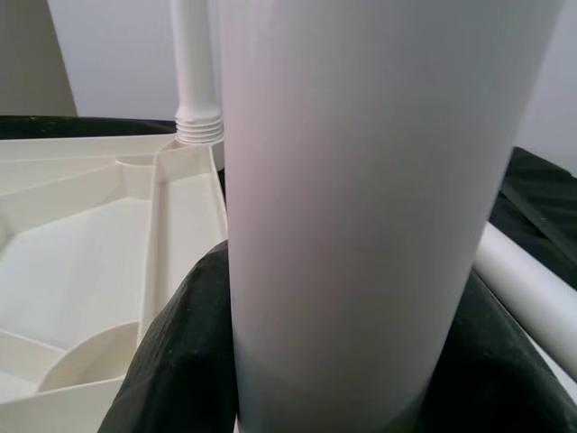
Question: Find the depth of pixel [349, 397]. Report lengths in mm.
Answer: ~55 mm

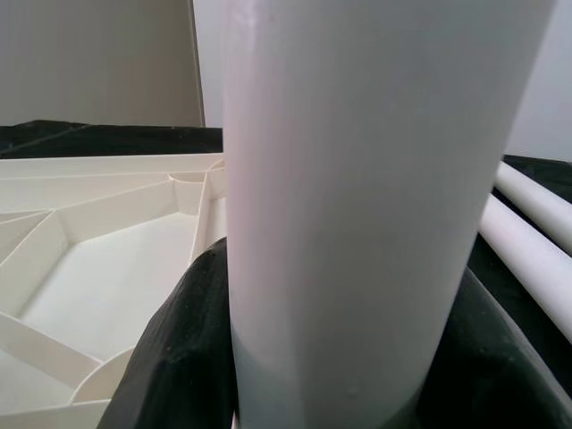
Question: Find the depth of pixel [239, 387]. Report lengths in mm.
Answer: ~64 mm

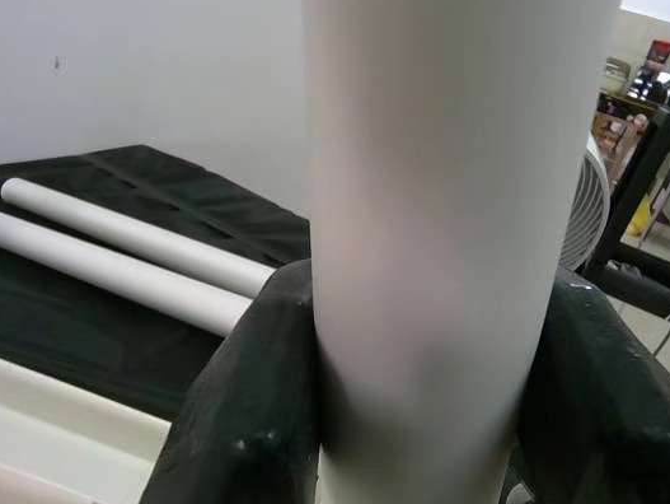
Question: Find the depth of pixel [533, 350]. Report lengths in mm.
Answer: ~66 mm

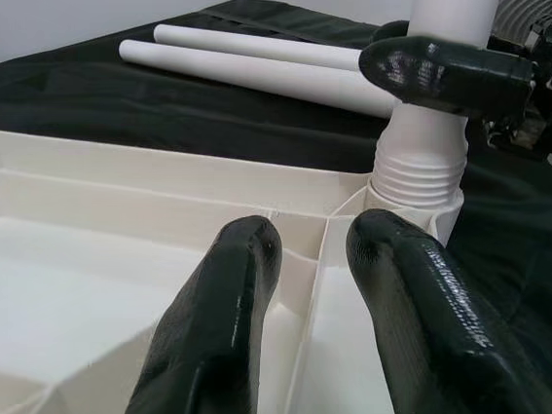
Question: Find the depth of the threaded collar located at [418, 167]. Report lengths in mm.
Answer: ~204 mm

